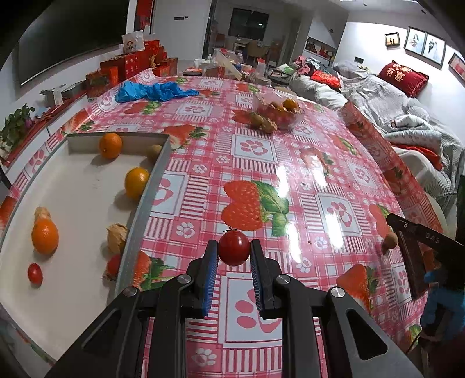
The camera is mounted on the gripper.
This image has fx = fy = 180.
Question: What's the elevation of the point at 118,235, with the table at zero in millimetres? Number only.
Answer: 28

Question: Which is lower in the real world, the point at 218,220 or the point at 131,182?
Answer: point at 218,220

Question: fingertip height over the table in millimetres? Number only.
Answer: 45

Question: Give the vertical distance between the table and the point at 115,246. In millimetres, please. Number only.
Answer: 23

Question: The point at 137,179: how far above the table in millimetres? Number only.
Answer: 34

